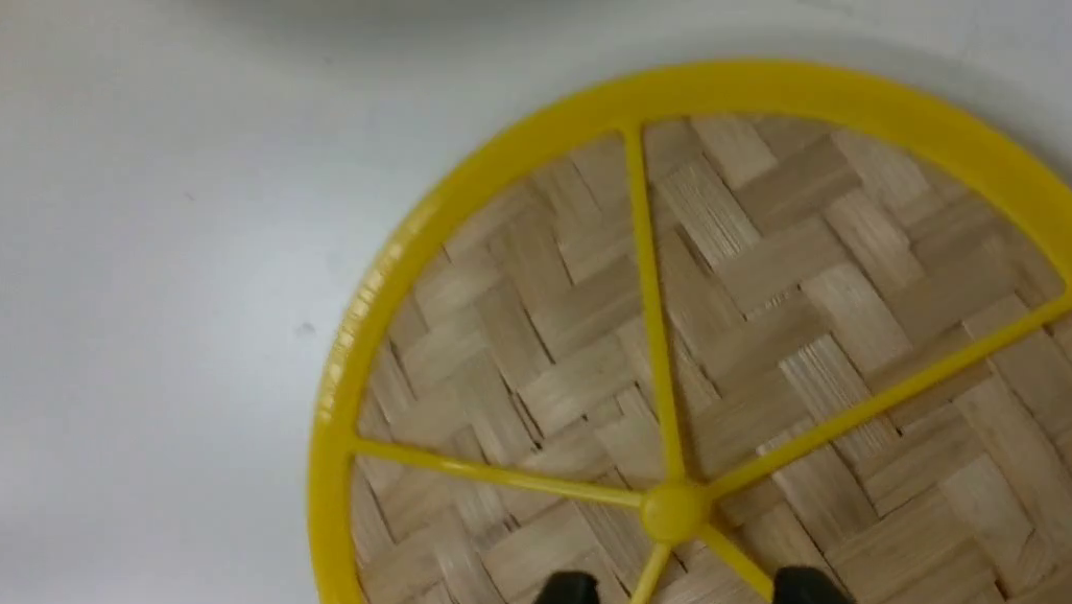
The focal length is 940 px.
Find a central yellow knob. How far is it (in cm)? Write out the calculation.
Pixel: (674, 513)
Edges: (643, 523), (708, 501)
Span in the image = √((708 - 643)² + (523 - 501)²) = 69 px
True span ≈ 1.5 cm
Distance = focal length · true span / span in the image = 940 · 1.5 / 69 = 20.4 cm
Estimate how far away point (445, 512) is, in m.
0.24
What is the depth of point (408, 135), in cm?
26.7
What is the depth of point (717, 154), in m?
0.23
